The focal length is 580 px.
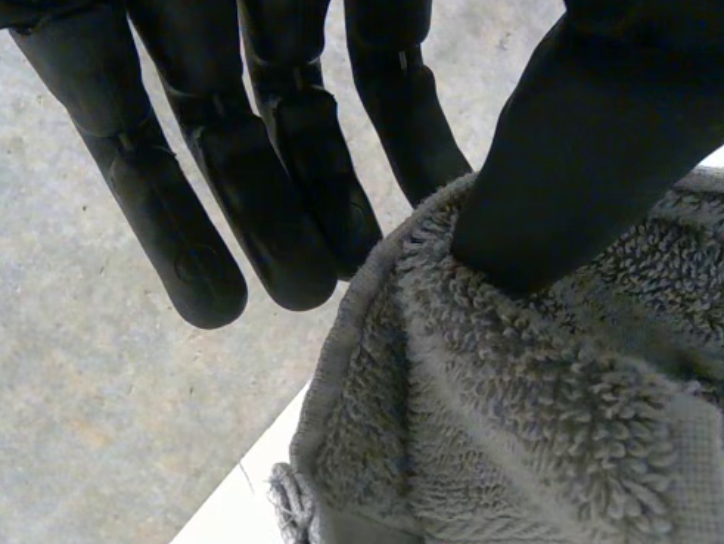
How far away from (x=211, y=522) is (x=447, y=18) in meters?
0.690

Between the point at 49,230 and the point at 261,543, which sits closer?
the point at 261,543

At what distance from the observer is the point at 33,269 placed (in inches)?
23.41

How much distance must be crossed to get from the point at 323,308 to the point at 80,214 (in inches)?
11.44

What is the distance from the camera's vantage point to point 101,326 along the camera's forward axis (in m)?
0.618

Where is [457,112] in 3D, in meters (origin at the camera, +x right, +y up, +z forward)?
(0.130, 0.215, 0.796)

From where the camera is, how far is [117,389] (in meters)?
0.624

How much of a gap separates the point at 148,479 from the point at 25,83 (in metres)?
0.438

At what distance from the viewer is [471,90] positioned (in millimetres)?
803

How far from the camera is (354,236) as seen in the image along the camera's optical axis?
13.8 centimetres

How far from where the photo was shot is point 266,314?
68.9 centimetres

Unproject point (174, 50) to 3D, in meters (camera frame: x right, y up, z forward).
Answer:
(-0.039, 0.046, 0.122)

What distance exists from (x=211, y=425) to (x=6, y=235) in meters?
0.294

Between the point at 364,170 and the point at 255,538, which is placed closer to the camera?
the point at 255,538

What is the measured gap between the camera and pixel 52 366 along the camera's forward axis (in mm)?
599

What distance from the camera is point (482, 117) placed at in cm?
81.1

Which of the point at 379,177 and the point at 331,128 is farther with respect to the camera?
the point at 379,177
